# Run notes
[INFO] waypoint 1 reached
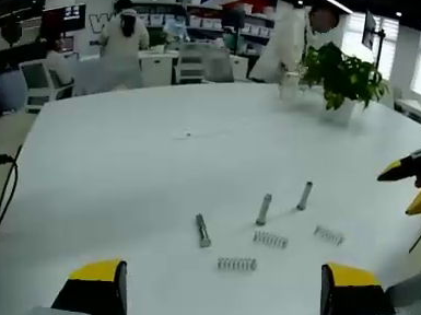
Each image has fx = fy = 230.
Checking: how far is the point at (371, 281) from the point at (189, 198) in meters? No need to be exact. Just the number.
0.36
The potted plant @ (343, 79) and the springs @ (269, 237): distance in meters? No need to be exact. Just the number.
0.73
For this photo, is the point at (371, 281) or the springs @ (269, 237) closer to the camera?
point at (371, 281)
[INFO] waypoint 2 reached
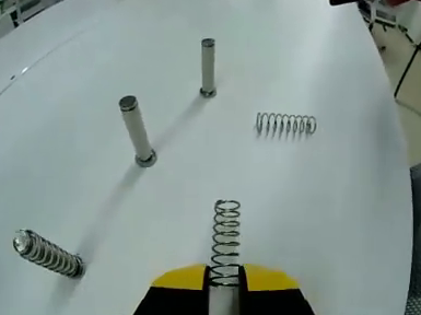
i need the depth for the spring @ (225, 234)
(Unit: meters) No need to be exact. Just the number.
0.14
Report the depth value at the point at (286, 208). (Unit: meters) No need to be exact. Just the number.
0.15
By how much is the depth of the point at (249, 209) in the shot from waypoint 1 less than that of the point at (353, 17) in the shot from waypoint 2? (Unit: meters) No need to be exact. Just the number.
0.09
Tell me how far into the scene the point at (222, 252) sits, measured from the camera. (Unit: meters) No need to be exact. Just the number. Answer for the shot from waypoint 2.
0.13
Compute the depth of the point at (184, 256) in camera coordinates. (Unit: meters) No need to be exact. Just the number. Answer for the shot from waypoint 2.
0.13
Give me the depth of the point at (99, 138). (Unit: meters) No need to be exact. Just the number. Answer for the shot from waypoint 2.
0.19
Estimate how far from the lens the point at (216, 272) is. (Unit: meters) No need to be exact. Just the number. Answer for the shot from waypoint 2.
0.12
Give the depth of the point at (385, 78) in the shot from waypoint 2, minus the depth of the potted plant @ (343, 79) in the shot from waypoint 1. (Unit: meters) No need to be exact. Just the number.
-0.48
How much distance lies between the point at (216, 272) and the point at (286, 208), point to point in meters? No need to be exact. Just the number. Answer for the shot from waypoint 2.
0.07
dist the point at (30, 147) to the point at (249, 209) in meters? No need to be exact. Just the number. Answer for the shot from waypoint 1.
0.62
